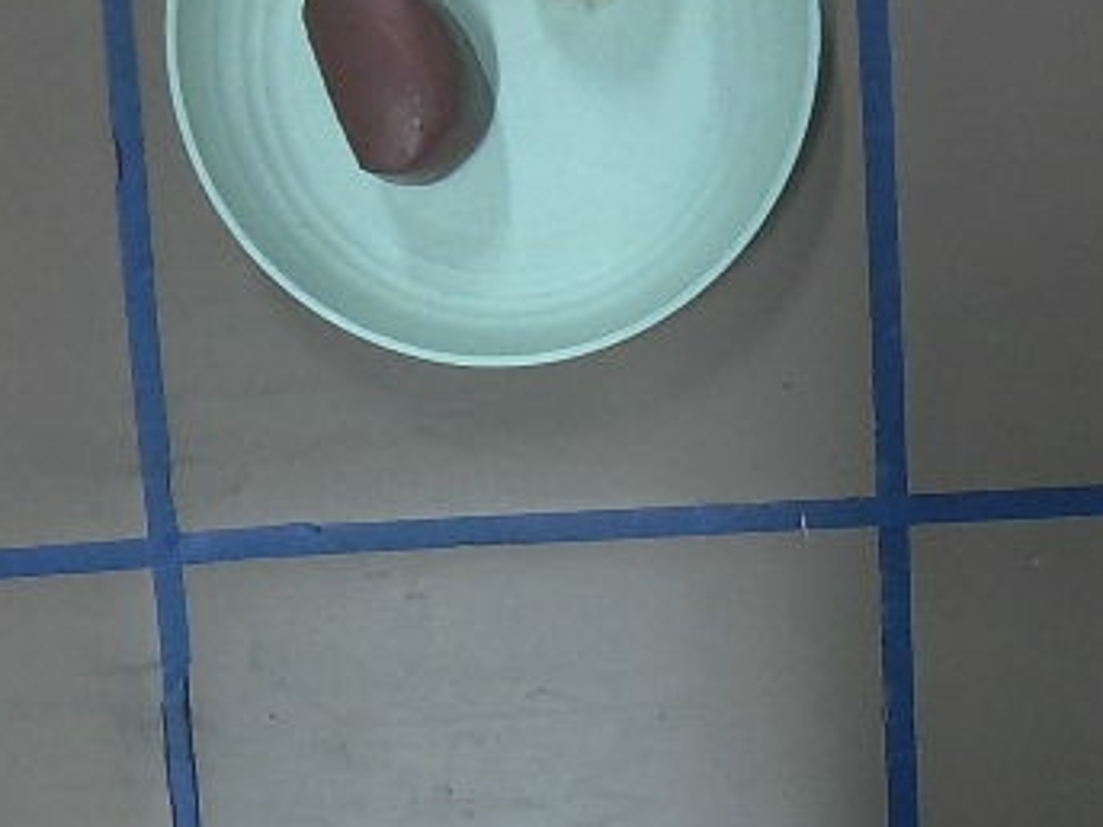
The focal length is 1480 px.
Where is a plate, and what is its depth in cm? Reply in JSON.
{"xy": [620, 187], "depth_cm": 47.4}
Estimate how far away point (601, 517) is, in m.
0.489
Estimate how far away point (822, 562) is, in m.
0.489
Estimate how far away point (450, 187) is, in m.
0.476
